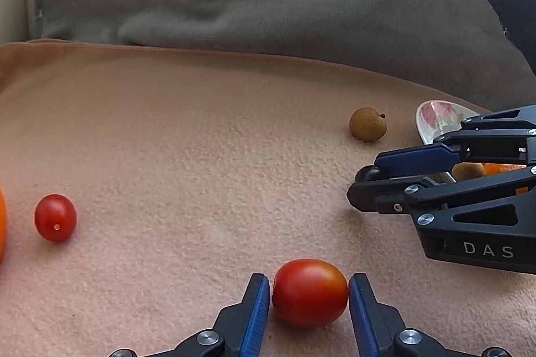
Check this for me: is the brown fruit at (366, 124) narrower than 0.02 m?
[A] Yes
[B] No
Answer:
B
Tell me whether the grey-green cushion at (243, 7) is left or right of the brown fruit at (366, 124) in the image.
[A] left
[B] right
Answer:
A
Which vertical direction in the frame gets the large red tomato at (309, 293) over to the brown fruit at (366, 124)?
[A] up
[B] down
Answer:
A
hey, quick one: if someone slid the brown fruit at (366, 124) over to the large red tomato at (309, 293), would it be getting closer to the camera or farther from it?
[A] farther
[B] closer
Answer:
B
From the brown fruit at (366, 124), is the grey-green cushion at (243, 7) down or up in the frame?
[A] up
[B] down
Answer:
A
In camera depth, does carrying the large red tomato at (309, 293) to the grey-green cushion at (243, 7) take it farther from the lens or closer to the lens?
[A] farther
[B] closer
Answer:
A
